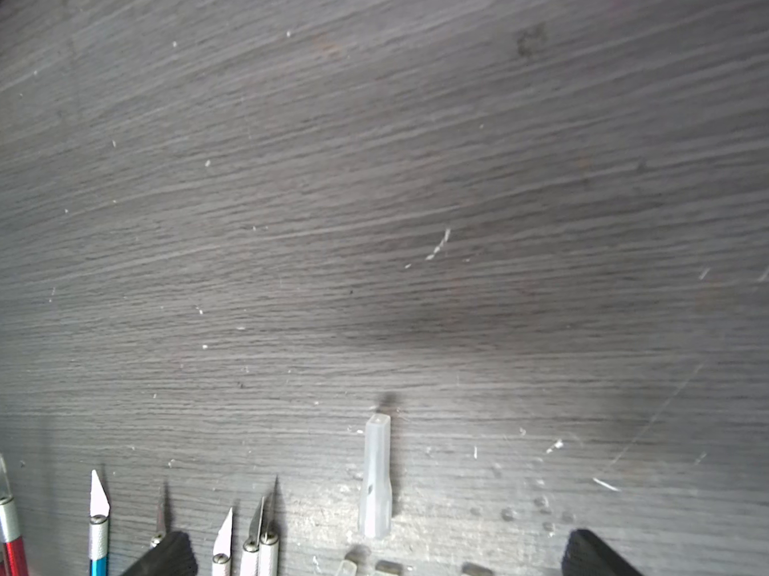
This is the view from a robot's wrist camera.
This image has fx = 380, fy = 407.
### What is the separation between the fingertips and the translucent protective cap at pixel column 377, row 497, in inches? A rough figure will do. Write numbers in words.
two inches

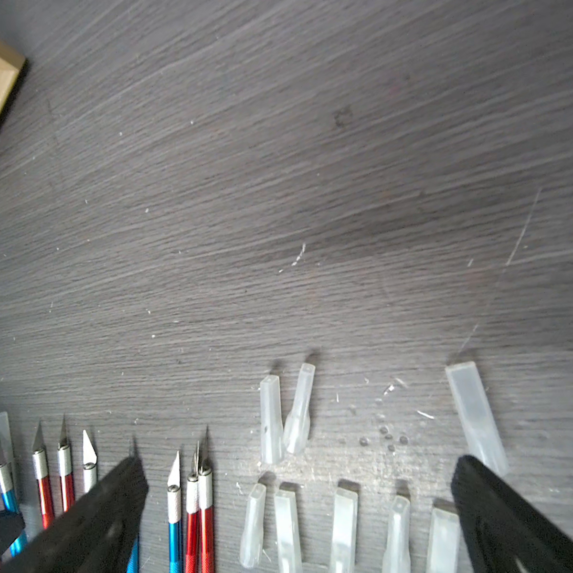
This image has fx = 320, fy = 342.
### What is the separation between the fingertips and the translucent protective cap at pixel column 252, row 534, in inches? A rough figure will do. Write numbers in words.
five inches

